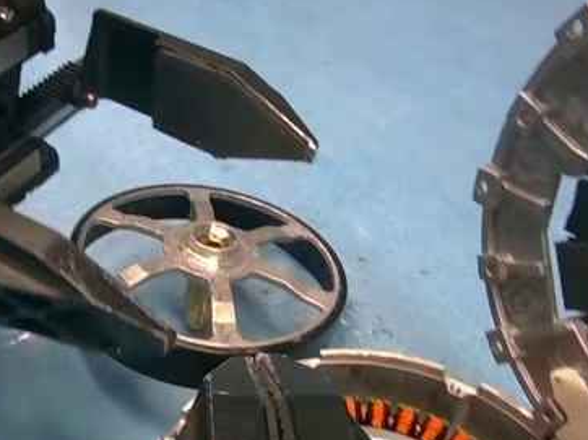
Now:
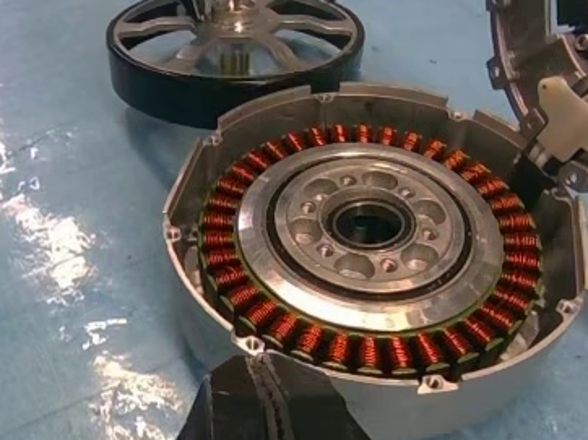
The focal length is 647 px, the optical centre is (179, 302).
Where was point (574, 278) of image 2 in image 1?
out of view
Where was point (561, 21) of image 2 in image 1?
[568, 306]
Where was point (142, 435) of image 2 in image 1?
out of view
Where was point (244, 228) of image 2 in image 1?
out of view
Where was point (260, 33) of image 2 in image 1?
[232, 269]
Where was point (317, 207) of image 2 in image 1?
out of view
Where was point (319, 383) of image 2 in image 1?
on the gripper
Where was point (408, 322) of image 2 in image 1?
out of view
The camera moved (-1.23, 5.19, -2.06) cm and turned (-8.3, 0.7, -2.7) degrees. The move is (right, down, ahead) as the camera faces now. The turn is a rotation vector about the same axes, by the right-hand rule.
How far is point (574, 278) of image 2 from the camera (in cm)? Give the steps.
Same point in image 1: out of view, so can't triangulate
Depth ≈ 13.8 cm
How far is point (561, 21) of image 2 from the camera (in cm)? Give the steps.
Same point in image 1: (568, 306)
Lens distortion: small
Corrected for the turn = (568, 306) rotated by (8.3, -0.7, 2.7) degrees = (562, 230)
Disparity in y = 230 - 21 = 209 px
Pixels from centre = 230 - 302 = -72 px
Depth = (focal length · move down - pixels from centre · move ahead) / disparity = (647 · 5.19 - (-72) · (-2.06)) / 209 = (3357.93 - 148.32) / 209 = 3209.61 / 209 = 15.4 cm
